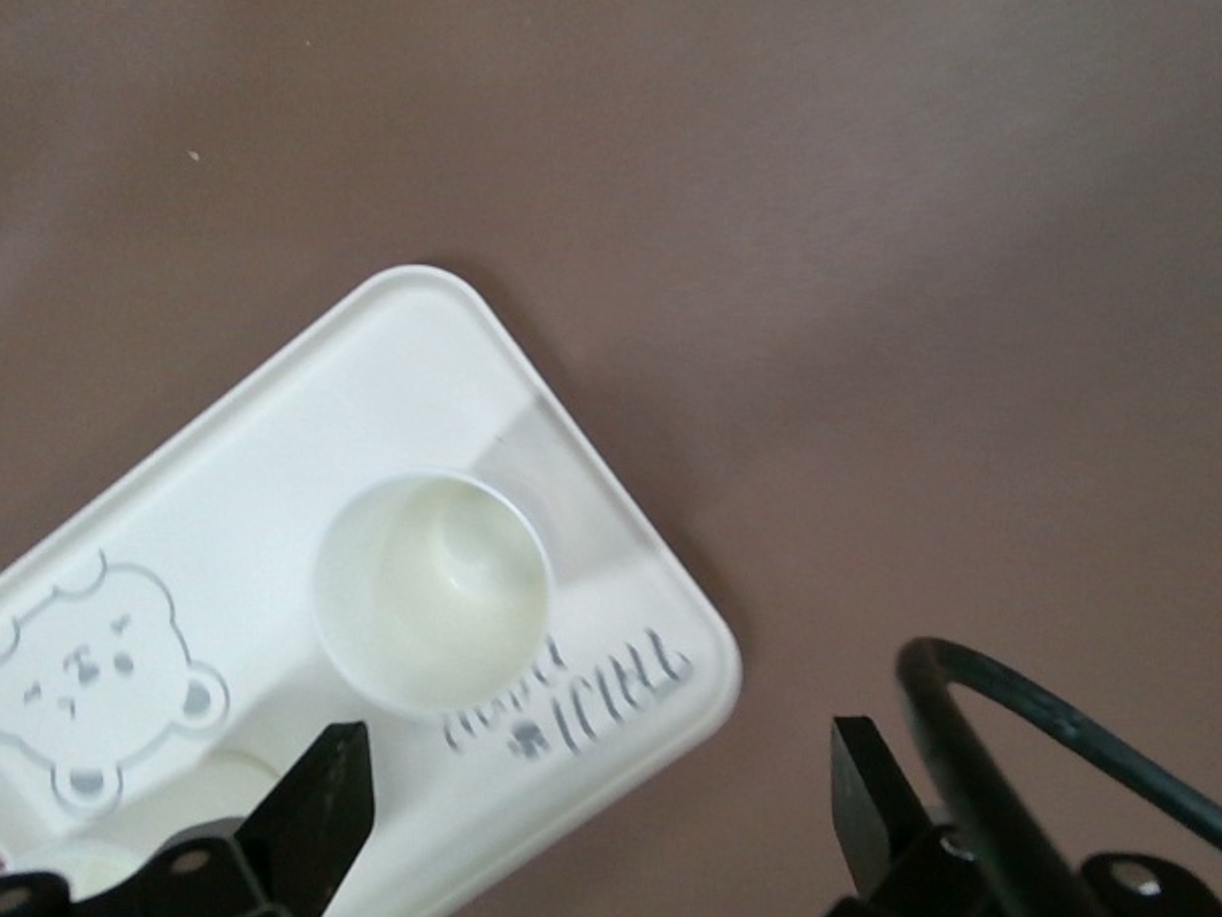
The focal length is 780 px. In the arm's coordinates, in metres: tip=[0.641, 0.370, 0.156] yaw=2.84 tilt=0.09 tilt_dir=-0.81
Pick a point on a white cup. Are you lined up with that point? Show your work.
White cup: at (433, 572)
Spot straight below the gripper: (651, 566)
Offset right in the picture ~ -0.089 m
Offset up in the picture ~ -0.003 m
Picture right, in the arm's axes = (cos(yaw), sin(yaw)) = (cos(2.84), sin(2.84)) = (-0.955, 0.297)
Picture up, in the arm's axes = (-sin(yaw), cos(yaw)) = (-0.297, -0.955)
Move = offset right * picture right + offset up * picture up = -0.089 * (-0.955, 0.297) + (-0.003) * (-0.297, -0.955) = (0.086, -0.024) m
New position = tip + move = (0.641, 0.370) + (0.086, -0.024) = (0.727, 0.346) m
Length of the move = sqrt(0.086**2 + (-0.024)**2) = 0.089 m
Lined up (within 0.02 m)? 0.089 >= 0.02, so no
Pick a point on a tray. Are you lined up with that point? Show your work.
Tray: at (164, 663)
Spot straight below the gripper: (651, 566)
Offset right in the picture ~ -0.209 m
Offset up in the picture ~ -0.043 m
Picture right, in the arm's axes = (cos(yaw), sin(yaw)) = (cos(2.84), sin(2.84)) = (-0.955, 0.297)
Picture up, in the arm's axes = (-sin(yaw), cos(yaw)) = (-0.297, -0.955)
Move = offset right * picture right + offset up * picture up = -0.209 * (-0.955, 0.297) + (-0.043) * (-0.297, -0.955) = (0.212, -0.021) m
New position = tip + move = (0.641, 0.370) + (0.212, -0.021) = (0.853, 0.349) m
Length of the move = sqrt(0.212**2 + (-0.021)**2) = 0.213 m
Lined up (within 0.02 m)? 0.213 >= 0.02, so no
